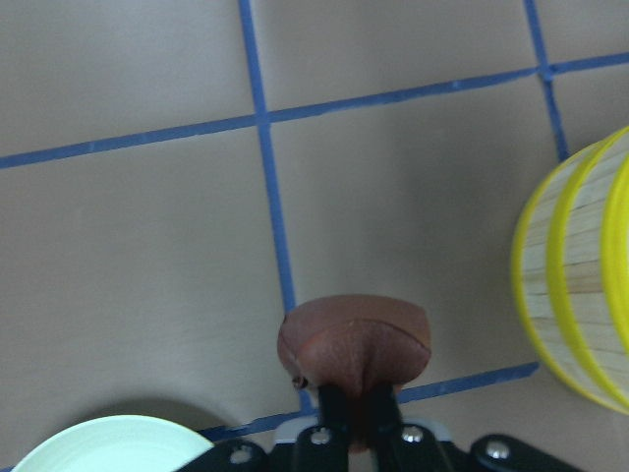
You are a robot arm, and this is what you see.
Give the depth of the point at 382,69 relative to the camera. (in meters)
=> 0.390 meters
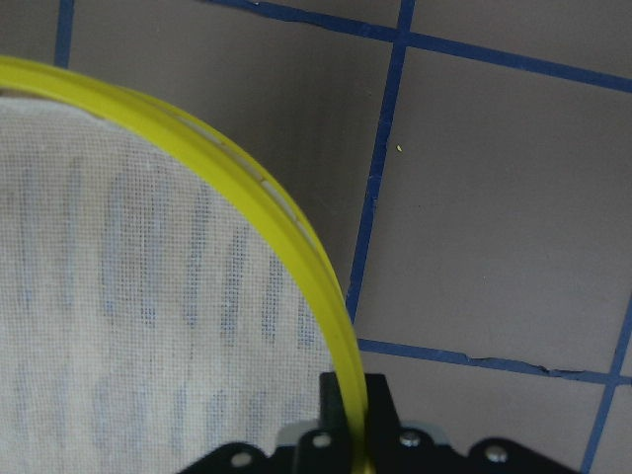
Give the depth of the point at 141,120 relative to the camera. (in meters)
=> 0.108 meters
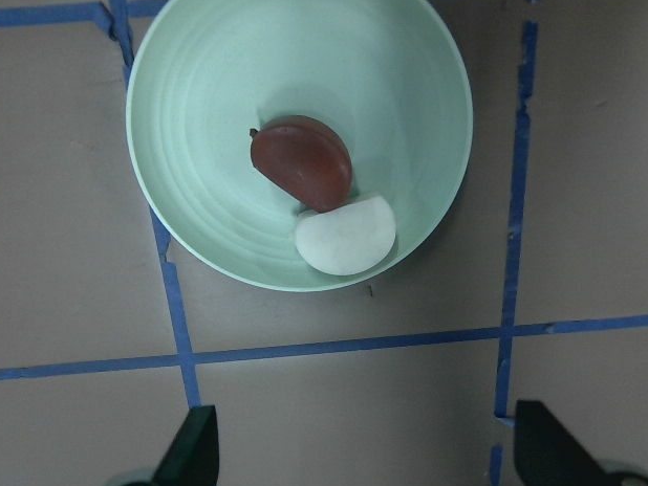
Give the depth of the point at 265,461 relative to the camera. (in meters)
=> 0.399 meters
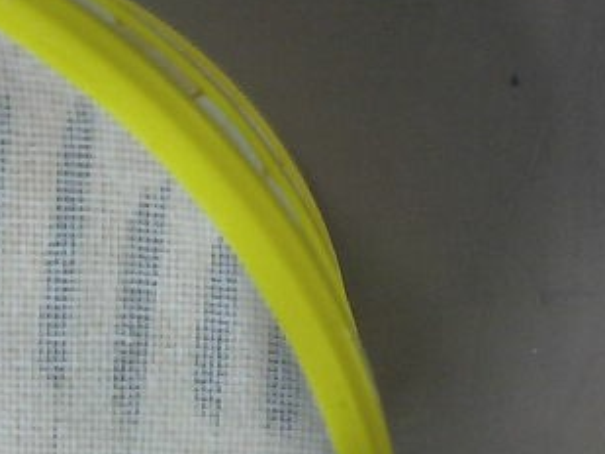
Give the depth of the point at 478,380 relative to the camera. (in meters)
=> 0.251 meters
